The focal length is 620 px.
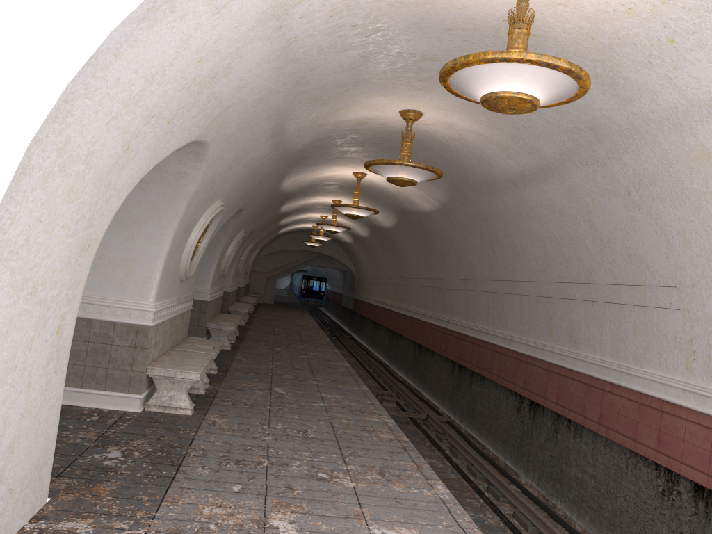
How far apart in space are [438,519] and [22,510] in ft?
9.68

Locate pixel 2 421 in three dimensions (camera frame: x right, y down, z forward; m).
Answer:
(-1.88, 0.82, 3.27)

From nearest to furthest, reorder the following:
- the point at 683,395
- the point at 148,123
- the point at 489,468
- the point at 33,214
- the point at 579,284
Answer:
1. the point at 33,214
2. the point at 148,123
3. the point at 683,395
4. the point at 579,284
5. the point at 489,468

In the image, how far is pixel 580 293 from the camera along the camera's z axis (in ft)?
27.8

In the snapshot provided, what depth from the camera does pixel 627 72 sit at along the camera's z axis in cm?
506

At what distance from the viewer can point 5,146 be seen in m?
4.59

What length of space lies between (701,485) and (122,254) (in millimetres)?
6475

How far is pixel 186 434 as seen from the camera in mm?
6301

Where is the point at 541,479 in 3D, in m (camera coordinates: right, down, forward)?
(2.81, 3.22, 9.36)

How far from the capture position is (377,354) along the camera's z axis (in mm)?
24301

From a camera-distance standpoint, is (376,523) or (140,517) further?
(376,523)

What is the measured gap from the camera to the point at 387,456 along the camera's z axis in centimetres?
649

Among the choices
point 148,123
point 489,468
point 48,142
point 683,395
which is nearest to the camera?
point 48,142

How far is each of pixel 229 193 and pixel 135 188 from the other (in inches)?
94.2

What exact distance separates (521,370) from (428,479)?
497cm

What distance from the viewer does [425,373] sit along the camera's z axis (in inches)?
665

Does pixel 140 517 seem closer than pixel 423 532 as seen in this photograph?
Yes

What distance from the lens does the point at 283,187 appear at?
1272cm

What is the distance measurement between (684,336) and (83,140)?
19.4ft

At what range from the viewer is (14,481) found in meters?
3.56

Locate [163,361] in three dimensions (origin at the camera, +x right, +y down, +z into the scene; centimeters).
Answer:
(-235, 115, 750)

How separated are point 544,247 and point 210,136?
5539 mm

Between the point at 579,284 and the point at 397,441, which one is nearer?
the point at 397,441
